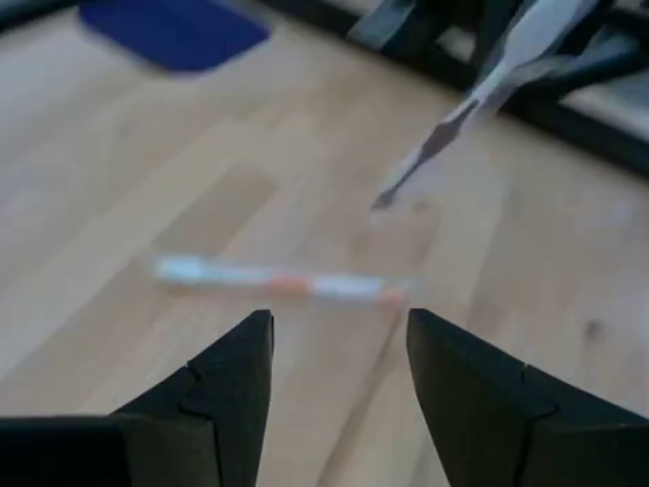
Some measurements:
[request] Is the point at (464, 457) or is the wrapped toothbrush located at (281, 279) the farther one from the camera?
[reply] The wrapped toothbrush located at (281, 279)
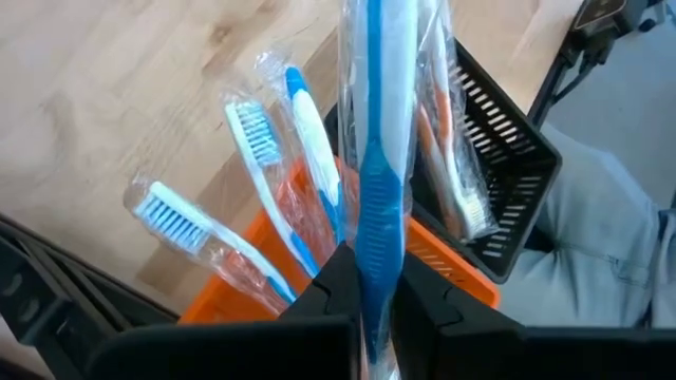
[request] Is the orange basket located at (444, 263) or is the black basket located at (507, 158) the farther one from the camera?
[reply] The black basket
